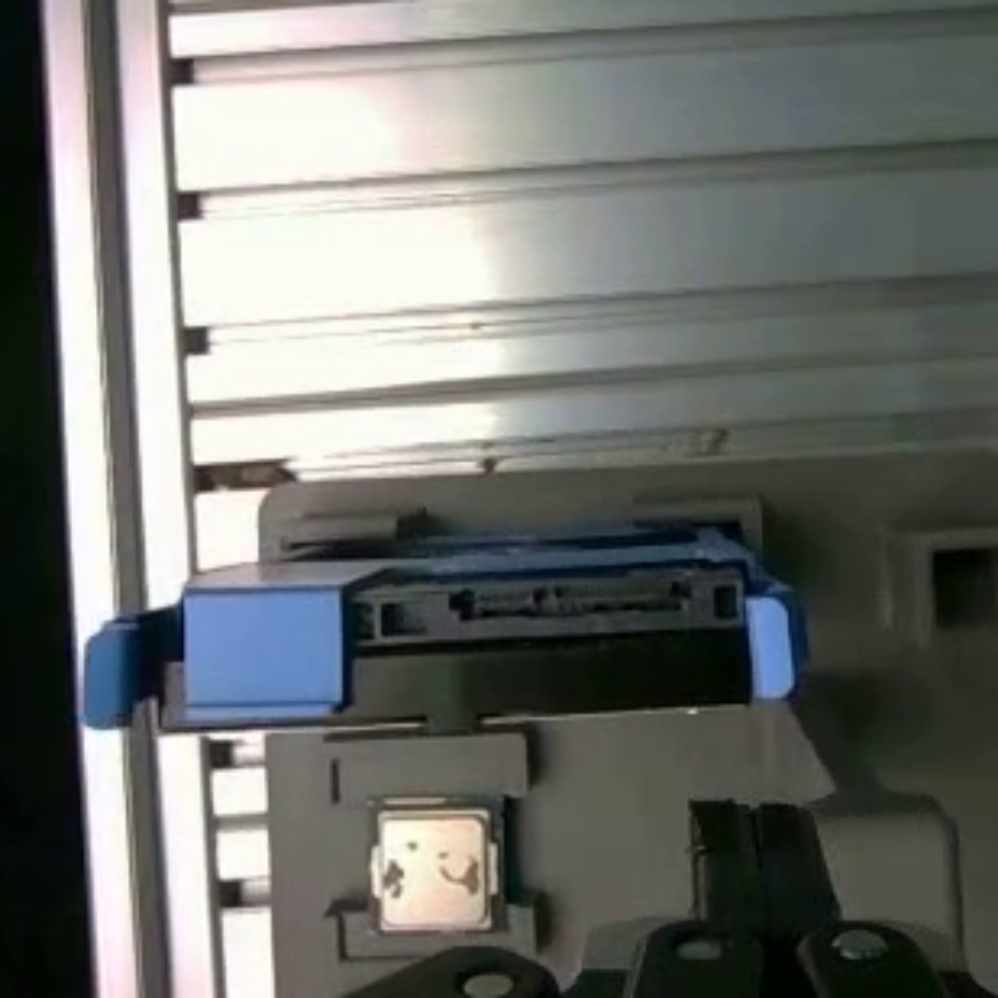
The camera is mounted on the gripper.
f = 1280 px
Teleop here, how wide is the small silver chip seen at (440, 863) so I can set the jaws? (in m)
The true width of the small silver chip seen at (440, 863) is 0.034 metres.

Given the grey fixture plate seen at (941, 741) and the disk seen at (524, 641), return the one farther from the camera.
Out of the grey fixture plate seen at (941, 741) and the disk seen at (524, 641), the one further from the camera is the grey fixture plate.

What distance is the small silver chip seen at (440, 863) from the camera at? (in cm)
Seen from the camera, the small silver chip seen at (440, 863) lies at a depth of 34.6 centimetres.

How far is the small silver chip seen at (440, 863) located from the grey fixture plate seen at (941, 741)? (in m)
The small silver chip seen at (440, 863) and the grey fixture plate seen at (941, 741) sit about 0.144 metres from each other.

